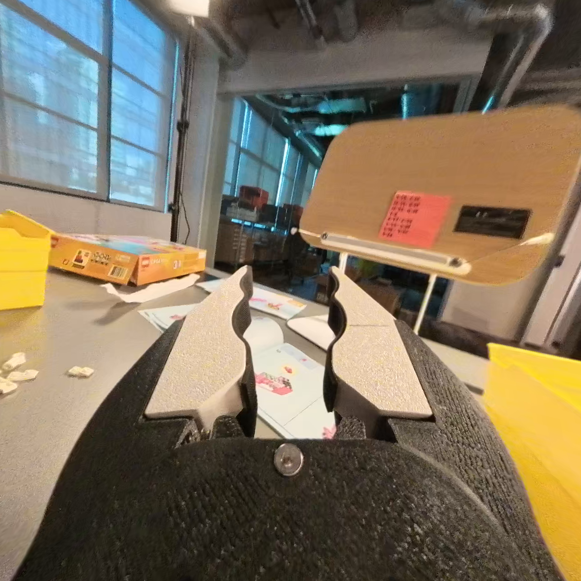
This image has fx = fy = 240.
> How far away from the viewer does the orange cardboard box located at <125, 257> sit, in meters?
It's 0.449 meters away.
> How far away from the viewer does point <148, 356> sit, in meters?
It's 0.079 meters away.
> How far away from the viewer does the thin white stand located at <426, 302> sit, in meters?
It's 0.366 meters away.
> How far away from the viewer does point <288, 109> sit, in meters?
It's 3.759 meters away.
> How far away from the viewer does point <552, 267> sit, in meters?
It's 2.900 meters away.
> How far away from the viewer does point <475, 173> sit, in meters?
It's 0.325 meters away.
